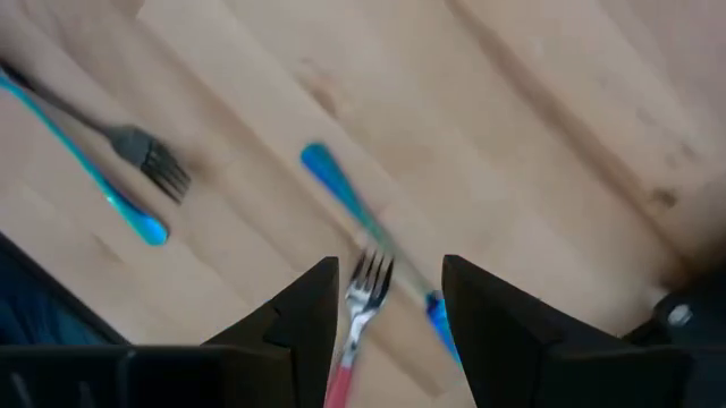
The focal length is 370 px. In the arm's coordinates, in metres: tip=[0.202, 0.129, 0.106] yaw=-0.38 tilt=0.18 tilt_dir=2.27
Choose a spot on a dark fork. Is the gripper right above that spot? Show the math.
Dark fork: at (137, 146)
Where the gripper would land: (410, 184)
Gap right in the picture ≈ -0.177 m
Gap up in the picture ≈ 0.021 m
Picture right, in the arm's axes = (cos(yaw), sin(yaw)) = (cos(-0.38), sin(-0.38)) = (0.929, -0.371)
Picture up, in the arm's axes = (-sin(yaw), cos(yaw)) = (0.371, 0.929)
Move = gap right × picture right + gap up × picture up = -0.177 × (0.929, -0.371) + 0.021 × (0.371, 0.929) = (-0.157, 0.085) m
Target = tip + move = (0.202, 0.129) + (-0.157, 0.085) = (0.045, 0.214) m
Length of the move = √((-0.157)² + 0.085²) = 0.179 m
Lined up (within 0.02 m)? 0.179 ≥ 0.02, so no
